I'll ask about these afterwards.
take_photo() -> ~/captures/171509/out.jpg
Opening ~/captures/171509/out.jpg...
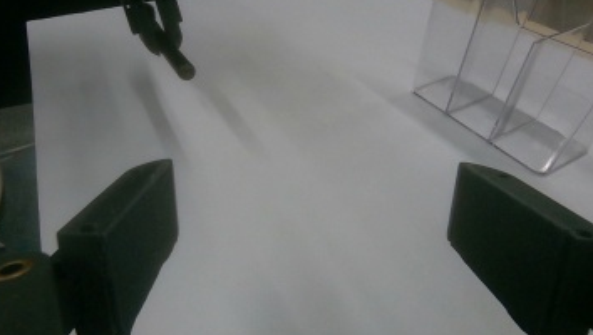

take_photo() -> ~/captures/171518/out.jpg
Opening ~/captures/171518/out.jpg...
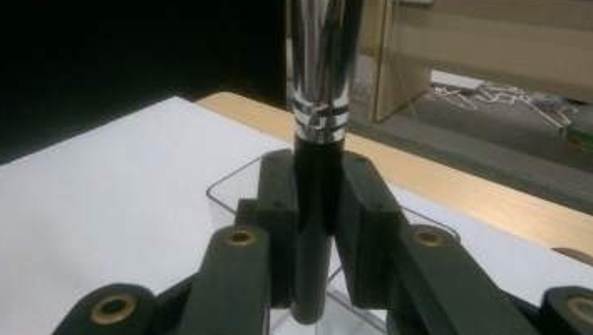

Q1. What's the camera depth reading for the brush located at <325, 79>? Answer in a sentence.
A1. The depth is 2.6 inches.

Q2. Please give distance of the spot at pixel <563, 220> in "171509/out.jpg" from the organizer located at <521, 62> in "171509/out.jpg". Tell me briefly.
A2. About 8.0 inches apart.

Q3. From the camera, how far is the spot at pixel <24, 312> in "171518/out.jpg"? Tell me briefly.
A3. Depth: 10.3 inches.

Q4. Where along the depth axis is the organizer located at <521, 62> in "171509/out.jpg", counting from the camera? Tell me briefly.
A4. 9.2 inches from the camera.

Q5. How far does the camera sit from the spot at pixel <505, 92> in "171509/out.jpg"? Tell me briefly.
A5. Maybe 9.9 inches.

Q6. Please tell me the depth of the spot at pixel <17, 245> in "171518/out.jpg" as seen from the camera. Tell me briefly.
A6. Depth: 12.5 inches.

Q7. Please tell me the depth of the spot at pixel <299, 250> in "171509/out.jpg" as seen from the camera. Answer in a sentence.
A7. The camera is 8.2 inches from the spot at pixel <299, 250> in "171509/out.jpg".

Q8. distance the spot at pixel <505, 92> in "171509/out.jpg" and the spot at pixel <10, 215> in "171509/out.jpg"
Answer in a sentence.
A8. That's roughly 15.9 inches.

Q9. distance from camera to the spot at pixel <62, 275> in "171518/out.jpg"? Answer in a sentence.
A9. The camera is 11.4 inches from the spot at pixel <62, 275> in "171518/out.jpg".

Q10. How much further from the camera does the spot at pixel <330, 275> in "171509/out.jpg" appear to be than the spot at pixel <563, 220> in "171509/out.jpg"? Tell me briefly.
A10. 5.0 inches behind.

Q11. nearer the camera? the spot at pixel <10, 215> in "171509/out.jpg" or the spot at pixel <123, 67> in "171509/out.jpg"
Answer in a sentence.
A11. The spot at pixel <10, 215> in "171509/out.jpg" is closest.

